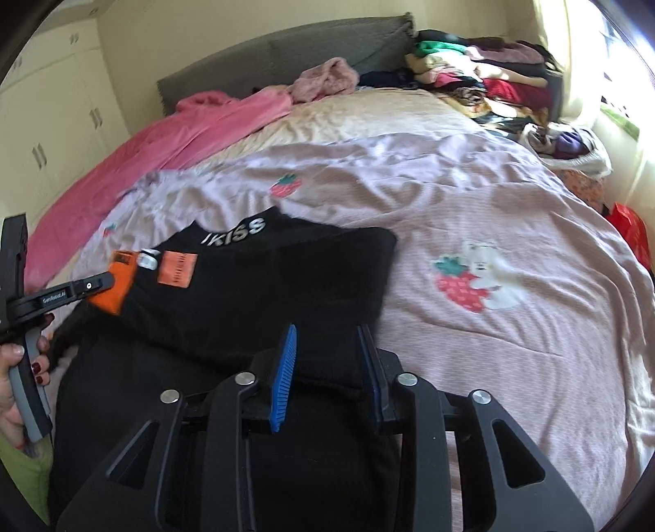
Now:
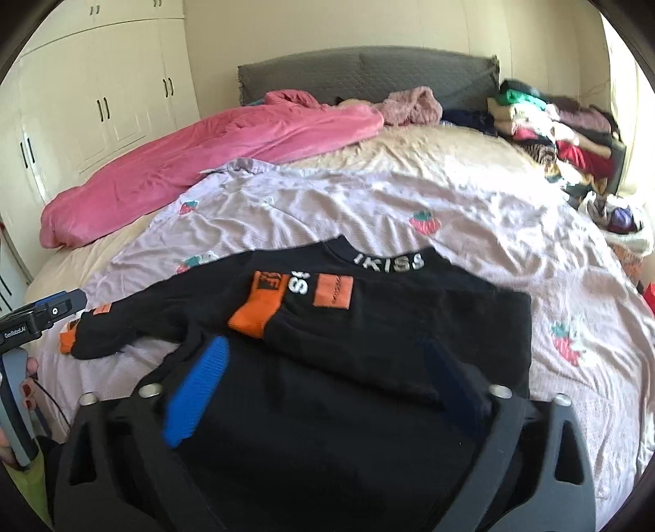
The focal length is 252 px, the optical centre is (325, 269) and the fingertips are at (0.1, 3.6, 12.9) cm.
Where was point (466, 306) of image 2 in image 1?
[295, 261]
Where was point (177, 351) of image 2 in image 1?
[78, 353]
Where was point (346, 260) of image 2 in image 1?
[195, 242]
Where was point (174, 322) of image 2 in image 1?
[78, 328]
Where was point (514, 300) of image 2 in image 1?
[358, 239]
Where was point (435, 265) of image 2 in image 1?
[272, 225]
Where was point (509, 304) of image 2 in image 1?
[351, 246]
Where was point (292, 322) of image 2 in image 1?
[140, 300]
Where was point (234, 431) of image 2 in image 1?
[100, 401]
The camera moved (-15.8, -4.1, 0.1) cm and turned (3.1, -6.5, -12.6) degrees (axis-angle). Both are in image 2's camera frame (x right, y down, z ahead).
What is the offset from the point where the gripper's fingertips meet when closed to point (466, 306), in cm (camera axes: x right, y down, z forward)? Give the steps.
Same point in image 1: (295, 261)
Lens distortion: too large to triangulate
Depth ≈ 24.9 cm
Right of the camera ≈ 15.8 cm
Down from the camera ≈ 4.2 cm
Offset = (right, down, depth) - fingertips = (15.8, 4.2, 24.9) - (0.1, 3.6, 12.9) = (15.7, 0.6, 12.0) cm
Is that point where the fingertips would close? no
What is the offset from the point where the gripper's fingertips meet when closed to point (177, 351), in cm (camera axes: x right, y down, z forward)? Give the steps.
Same point in image 1: (78, 353)
Lens distortion: too large to triangulate
Depth ≈ 22.5 cm
Right of the camera ≈ -15.9 cm
Down from the camera ≈ 8.8 cm
Offset = (right, down, depth) - fingertips = (-15.9, 8.8, 22.5) - (0.1, 3.6, 12.9) = (-16.0, 5.2, 9.6) cm
Is that point where the fingertips would close? no
